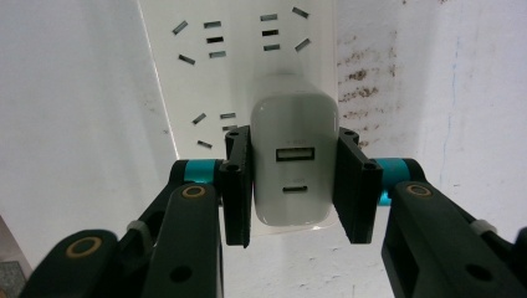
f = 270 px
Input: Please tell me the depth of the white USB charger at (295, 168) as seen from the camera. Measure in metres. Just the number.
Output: 0.096
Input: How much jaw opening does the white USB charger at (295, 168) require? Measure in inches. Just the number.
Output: 1.1
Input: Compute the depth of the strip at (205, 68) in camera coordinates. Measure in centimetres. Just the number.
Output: 12.6
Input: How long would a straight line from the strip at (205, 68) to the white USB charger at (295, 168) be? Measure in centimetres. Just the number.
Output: 6.6
